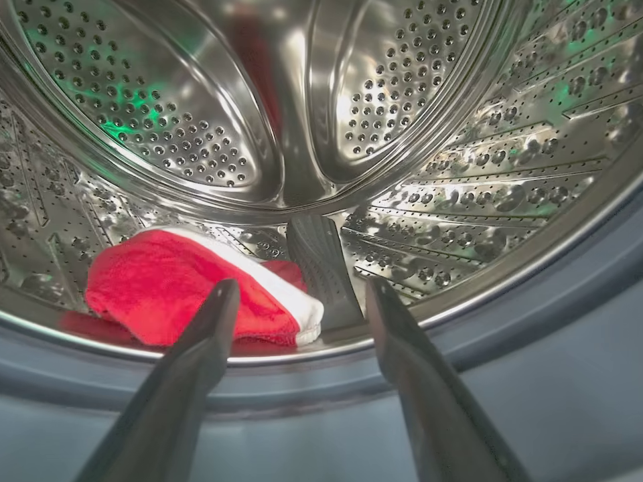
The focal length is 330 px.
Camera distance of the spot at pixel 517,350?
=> 13.5 centimeters
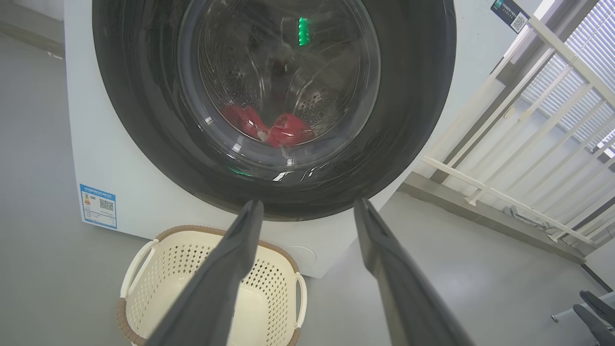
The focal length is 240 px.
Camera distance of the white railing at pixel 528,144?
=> 136.3 centimeters
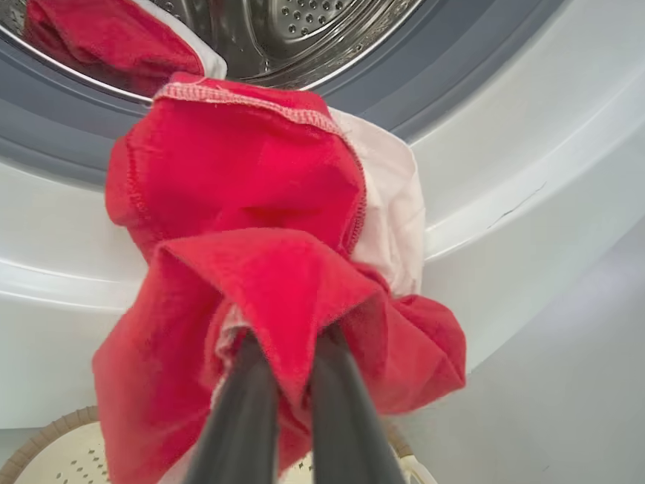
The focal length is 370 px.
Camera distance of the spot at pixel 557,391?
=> 52.5 centimeters
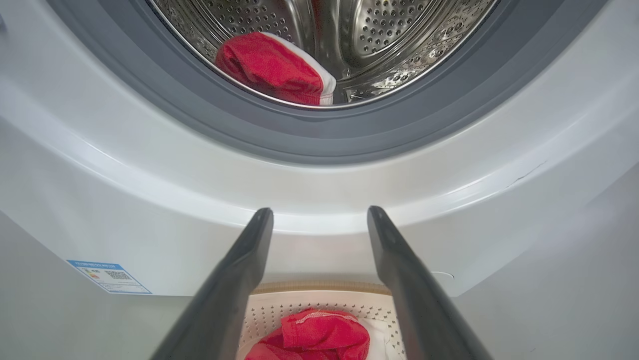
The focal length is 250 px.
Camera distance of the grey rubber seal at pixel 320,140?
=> 20.6 centimeters
